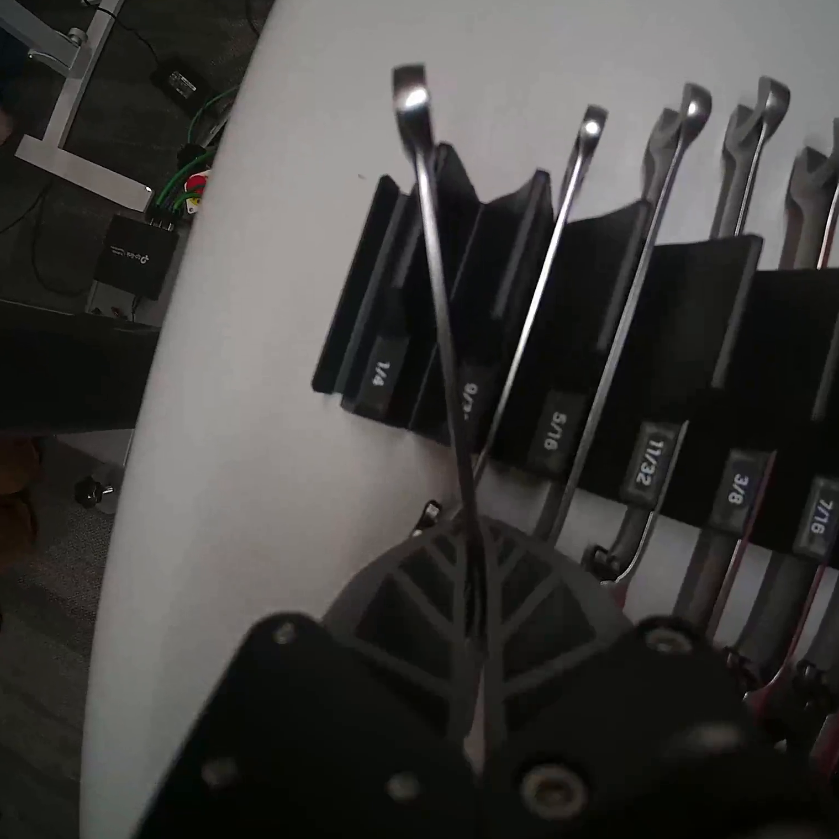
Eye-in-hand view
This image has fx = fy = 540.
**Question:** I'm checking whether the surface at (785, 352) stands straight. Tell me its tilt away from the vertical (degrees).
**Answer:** 59°

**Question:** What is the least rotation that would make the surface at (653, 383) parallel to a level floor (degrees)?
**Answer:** 34°

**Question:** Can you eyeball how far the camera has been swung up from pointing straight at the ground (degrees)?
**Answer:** 11°

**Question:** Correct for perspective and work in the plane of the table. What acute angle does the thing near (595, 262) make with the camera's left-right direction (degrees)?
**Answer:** 72°

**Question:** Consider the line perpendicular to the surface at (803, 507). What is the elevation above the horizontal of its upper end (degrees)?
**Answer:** 67°

